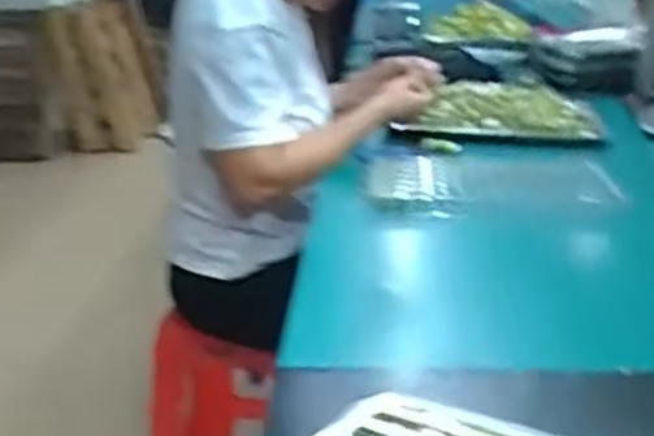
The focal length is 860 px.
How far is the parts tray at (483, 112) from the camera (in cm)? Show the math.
Endpoints: (389, 124), (604, 137)
Physical span ~ 34.4 cm
Span in the image = sqrt((604 - 389)**2 + (137 - 124)**2) = 215 px
Distance = focal length * physical span / span in the image = 860 * 34.4 / 215 = 137.6 cm
